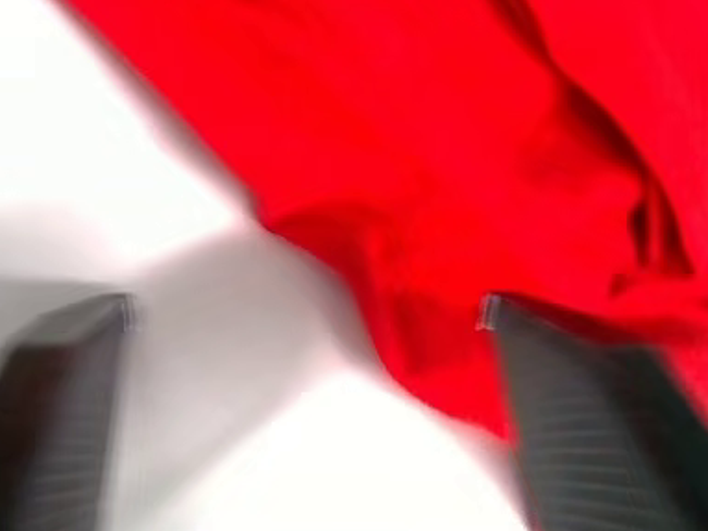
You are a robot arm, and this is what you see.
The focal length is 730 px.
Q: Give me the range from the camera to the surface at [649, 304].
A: Around 6.6 inches.
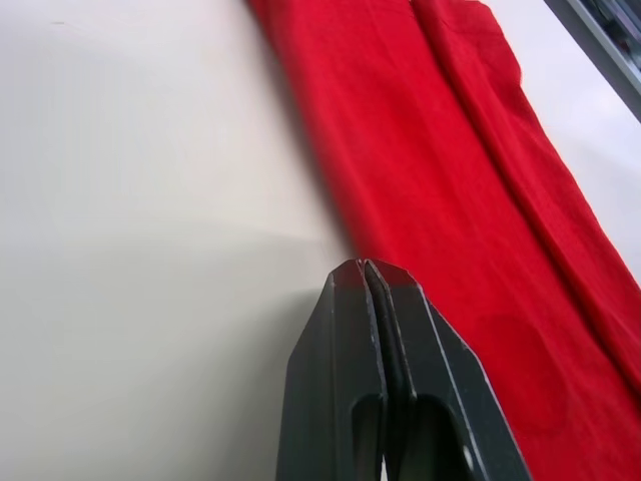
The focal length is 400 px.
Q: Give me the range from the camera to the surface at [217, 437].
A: Around 2.9 inches.
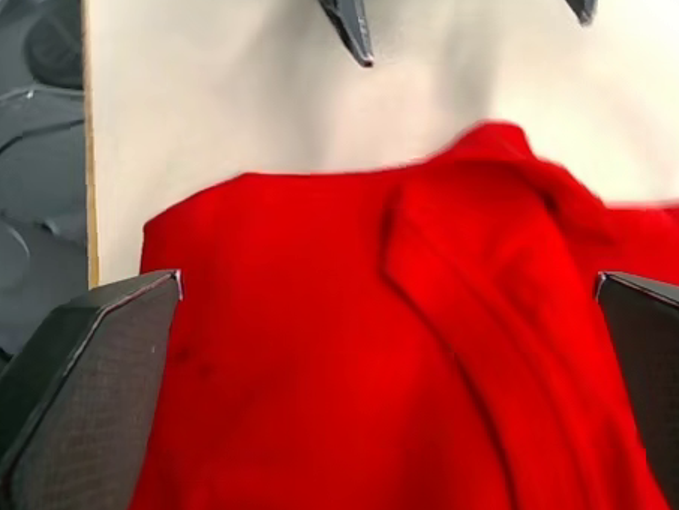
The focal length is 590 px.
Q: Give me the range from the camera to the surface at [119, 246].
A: Around 9.5 inches.
